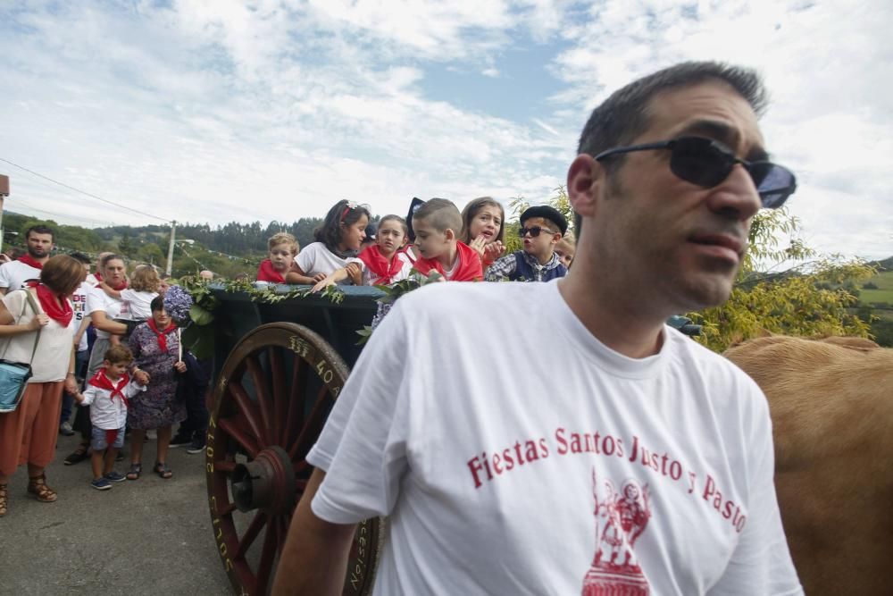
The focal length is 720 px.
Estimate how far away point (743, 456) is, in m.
1.946
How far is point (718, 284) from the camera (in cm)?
186.2
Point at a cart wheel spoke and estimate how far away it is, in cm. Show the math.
Pixel: (279, 394)
Opposite edges: (275, 346), (281, 443)
Span in the image = sqrt((281 - 275)^2 + (443 - 346)^2) = 97 px
True span ≈ 47.2 cm
Distance from the camera = focal length * true span / span in the image = 720 * 47.2 / 97 = 350.4 cm
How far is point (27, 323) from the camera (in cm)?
477.6
